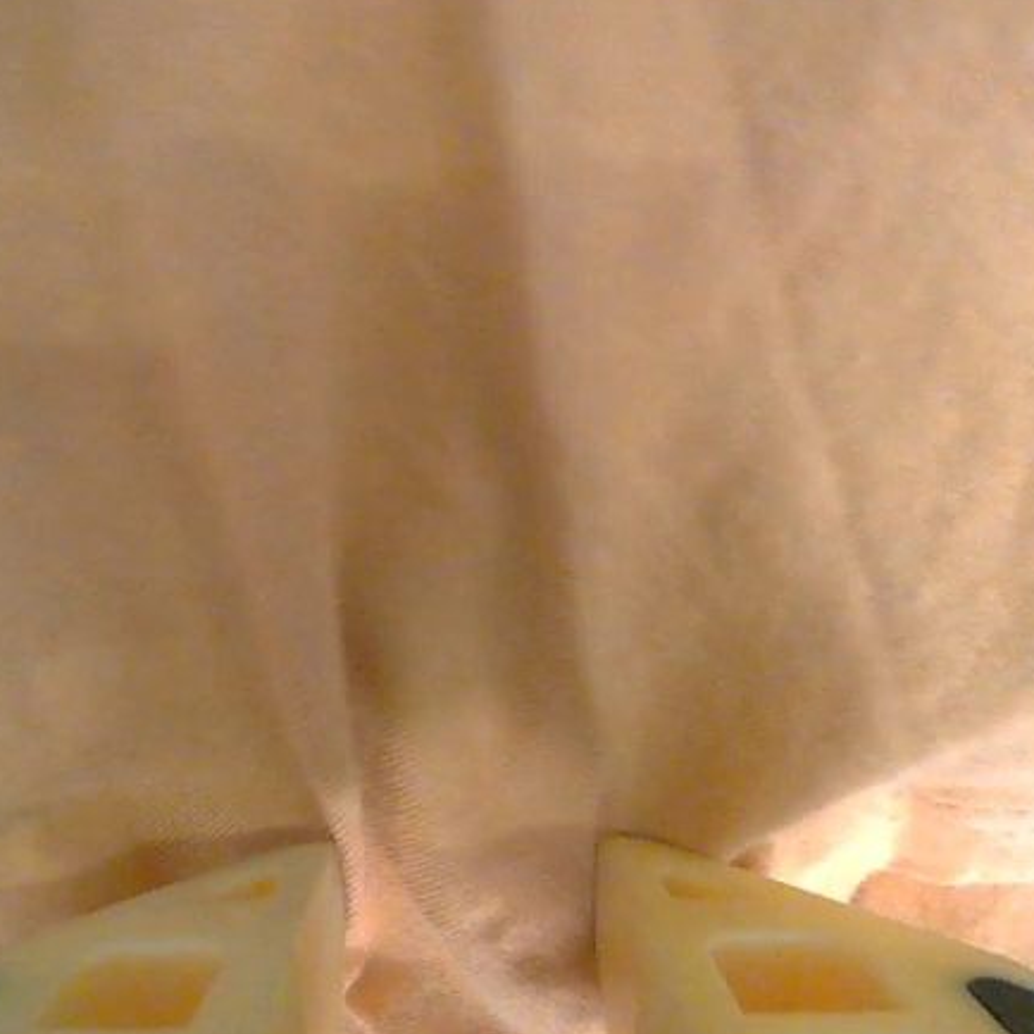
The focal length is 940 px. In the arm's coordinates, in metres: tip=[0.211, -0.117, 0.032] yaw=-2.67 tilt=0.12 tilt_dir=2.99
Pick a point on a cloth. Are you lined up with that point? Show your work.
Cloth: at (441, 396)
Where the gripper would land: (464, 883)
Offset right in the picture ≈ -0.001 m
Offset up in the picture ≈ 0.047 m
Picture right, in the arm's axes = (cos(yaw), sin(yaw)) = (cos(-2.67), sin(-2.67)) = (-0.891, -0.454)
Picture up, in the arm's axes = (-sin(yaw), cos(yaw)) = (0.454, -0.891)
Move = offset right * picture right + offset up * picture up = -0.001 * (-0.891, -0.454) + 0.047 * (0.454, -0.891) = (0.022, -0.041) m
Goal = tip + move = (0.211, -0.117) + (0.022, -0.041) = (0.233, -0.158) m
Length of the move = sqrt(0.022^2 + (-0.041)^2) = 0.047 m
Lined up (within 0.02 m)? 0.047 >= 0.02, so no
